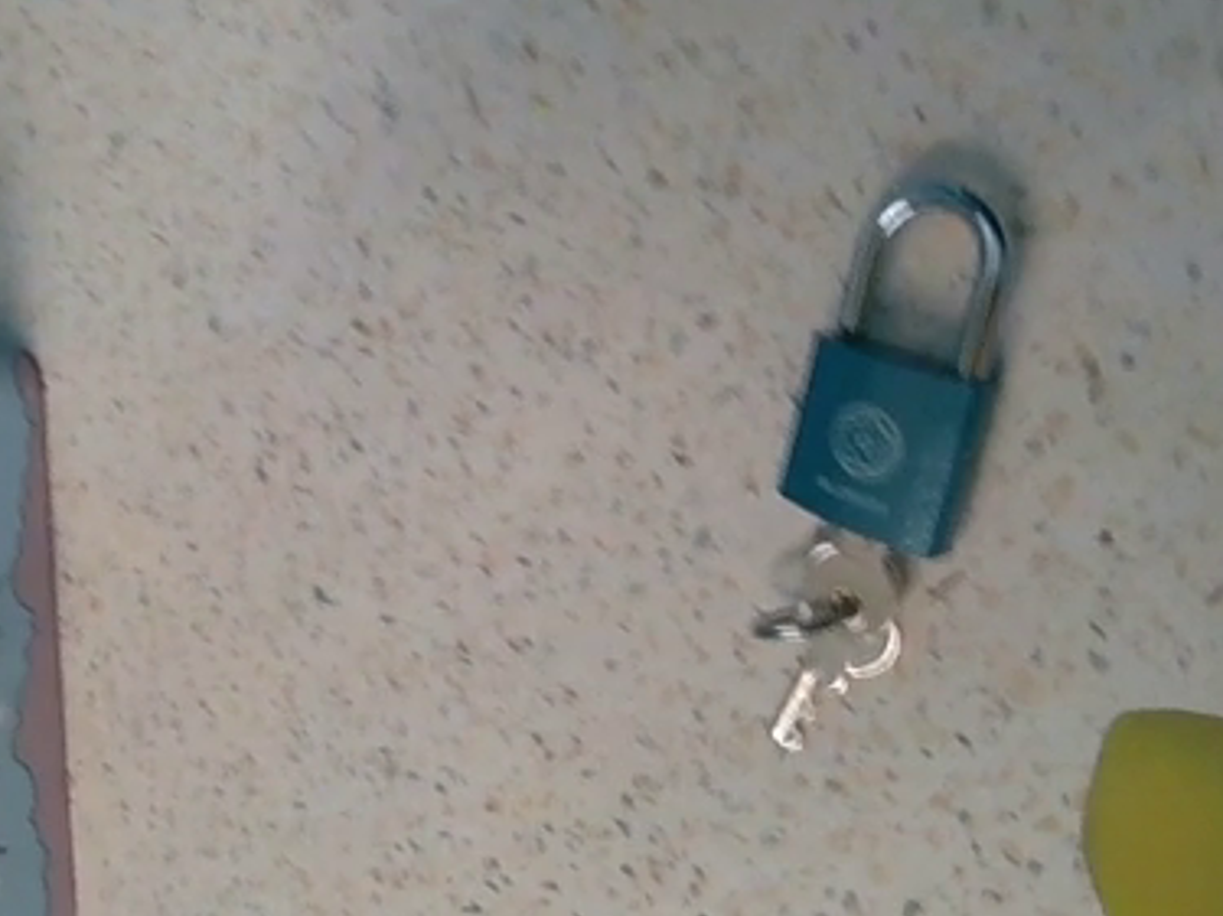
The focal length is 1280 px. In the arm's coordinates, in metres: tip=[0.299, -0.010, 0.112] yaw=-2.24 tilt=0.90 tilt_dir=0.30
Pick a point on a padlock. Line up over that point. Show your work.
Padlock: pixel (891, 422)
Going straight down, the gripper lands at: (1025, 563)
Gap right in the picture ≈ -0.013 m
Gap up in the picture ≈ 0.018 m
Picture right, in the arm's axes = (cos(yaw), sin(yaw)) = (cos(-2.24), sin(-2.24)) = (-0.620, -0.784)
Picture up, in the arm's axes = (-sin(yaw), cos(yaw)) = (0.784, -0.620)
Move = gap right · picture right + gap up · picture up = -0.013 · (-0.620, -0.784) + 0.018 · (0.784, -0.620) = (0.022, -0.001) m
New position = tip + move = (0.299, -0.010) + (0.022, -0.001) = (0.321, -0.011) m
Length of the move = √(0.022² + (-0.001)²) = 0.022 m
Lined up to begin with (within 0.02 m)? 0.022 ≥ 0.02, so no
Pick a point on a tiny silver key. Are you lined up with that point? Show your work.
Tiny silver key: pixel (849, 630)
Going straight down, the gripper lands at: (1025, 563)
Gap right in the picture ≈ -0.025 m
Gap up in the picture ≈ -0.013 m
Picture right, in the arm's axes = (cos(yaw), sin(yaw)) = (cos(-2.24), sin(-2.24)) = (-0.620, -0.784)
Picture up, in the arm's axes = (-sin(yaw), cos(yaw)) = (0.784, -0.620)
Move = gap right · picture right + gap up · picture up = -0.025 · (-0.620, -0.784) + (-0.013) · (0.784, -0.620) = (0.005, 0.028) m
New position = tip + move = (0.299, -0.010) + (0.005, 0.028) = (0.304, 0.018) m
Length of the move = √(0.005² + 0.028²) = 0.028 m
Lined up (within 0.02 m)? 0.028 ≥ 0.02, so no
